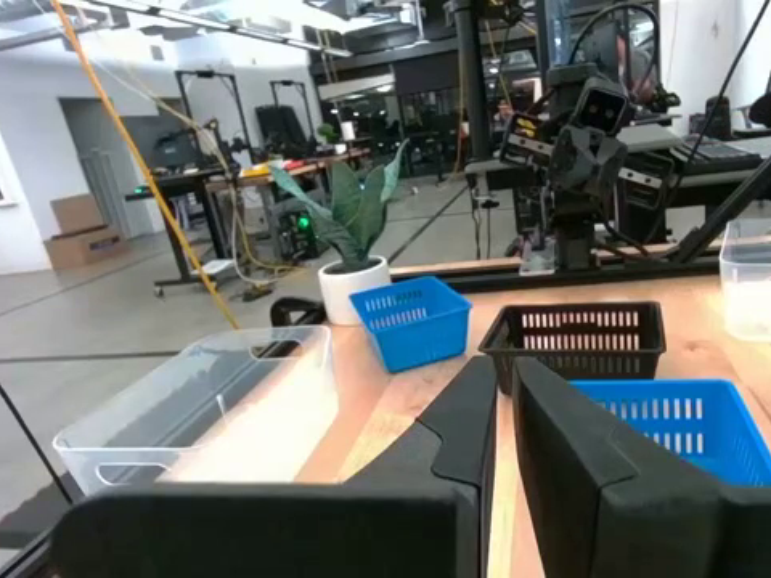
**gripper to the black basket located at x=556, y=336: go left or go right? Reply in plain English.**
For alignment with the black basket located at x=556, y=336, the direction of travel is right.

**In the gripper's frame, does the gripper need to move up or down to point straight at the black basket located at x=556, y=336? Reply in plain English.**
To aim directly at the black basket located at x=556, y=336, the end effector must shift, in its own frame, down.

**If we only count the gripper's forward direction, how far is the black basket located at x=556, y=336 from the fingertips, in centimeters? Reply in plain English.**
The approach depth from the fingertips to the black basket located at x=556, y=336 is about 38.9 centimeters.

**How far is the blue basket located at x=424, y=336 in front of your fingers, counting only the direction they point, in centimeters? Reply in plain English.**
Ignoring sideways offset, the blue basket located at x=424, y=336 is ahead of the fingertips along the gripper's axis by 40.1 centimeters.

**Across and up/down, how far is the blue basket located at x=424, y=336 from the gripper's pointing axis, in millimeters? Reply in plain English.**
Aligning the claw with the blue basket located at x=424, y=336 in gripper coordinates takes 41 millimeters to the left and 172 millimeters down.

